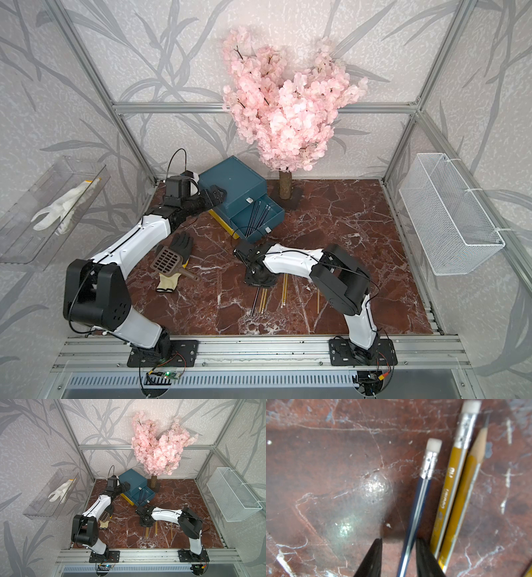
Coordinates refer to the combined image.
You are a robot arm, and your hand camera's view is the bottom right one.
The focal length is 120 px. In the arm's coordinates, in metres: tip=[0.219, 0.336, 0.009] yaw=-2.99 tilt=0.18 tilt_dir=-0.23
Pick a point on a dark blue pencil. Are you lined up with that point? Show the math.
Dark blue pencil: pixel (418, 499)
Where the gripper would land: (400, 540)
Error right in the image ≈ 0.012 m
Error up in the image ≈ 0.039 m
Image right, in the arm's axes = (cos(yaw), sin(yaw)) = (cos(-2.99), sin(-2.99)) = (-0.989, -0.151)
Image up, in the arm's axes = (-sin(yaw), cos(yaw)) = (0.151, -0.989)
Move = error right × image right + error up × image up = 0.012 × (-0.989, -0.151) + 0.039 × (0.151, -0.989) = (-0.006, -0.040) m
New position = tip + move = (0.219, 0.336) + (-0.006, -0.040) = (0.213, 0.296) m
Length of the move = √((-0.006)² + (-0.040)²) = 0.040 m
Lined up (within 0.02 m)? 0.040 ≥ 0.02, so no
